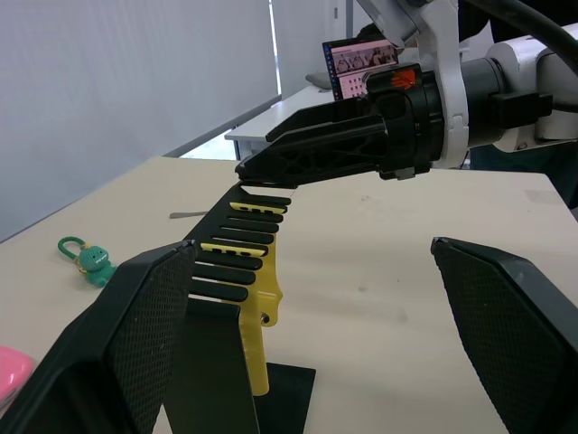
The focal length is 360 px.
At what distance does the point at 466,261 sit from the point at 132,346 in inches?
2.95

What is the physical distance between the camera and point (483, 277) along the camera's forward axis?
0.08 meters

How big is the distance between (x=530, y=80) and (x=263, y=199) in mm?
147

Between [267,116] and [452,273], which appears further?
[267,116]

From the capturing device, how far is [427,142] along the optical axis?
0.586 ft

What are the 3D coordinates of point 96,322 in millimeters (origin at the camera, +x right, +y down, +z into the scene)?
(-33, 18, 61)

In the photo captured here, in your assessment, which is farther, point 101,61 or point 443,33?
point 101,61

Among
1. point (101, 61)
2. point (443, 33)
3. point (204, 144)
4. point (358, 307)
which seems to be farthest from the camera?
point (204, 144)

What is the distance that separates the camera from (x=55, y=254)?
49.9 centimetres

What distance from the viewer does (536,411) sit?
6.3 cm

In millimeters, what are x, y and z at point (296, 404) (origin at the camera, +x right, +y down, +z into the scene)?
(8, 143, 272)

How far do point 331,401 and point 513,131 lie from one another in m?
0.23

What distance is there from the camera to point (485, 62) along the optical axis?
18.7cm

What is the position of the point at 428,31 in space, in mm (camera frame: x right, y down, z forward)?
(65, -86, 161)

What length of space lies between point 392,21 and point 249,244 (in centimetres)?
12.2

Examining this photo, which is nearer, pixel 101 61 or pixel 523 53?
pixel 523 53

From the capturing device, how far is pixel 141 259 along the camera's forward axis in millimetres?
80

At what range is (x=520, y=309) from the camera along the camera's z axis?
6.5cm

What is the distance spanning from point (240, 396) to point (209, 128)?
1071 mm

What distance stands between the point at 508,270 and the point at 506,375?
0.02m

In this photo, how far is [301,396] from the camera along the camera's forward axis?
27.8 centimetres

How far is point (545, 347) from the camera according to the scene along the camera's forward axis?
0.197ft

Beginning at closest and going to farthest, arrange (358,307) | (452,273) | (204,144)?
1. (452,273)
2. (358,307)
3. (204,144)
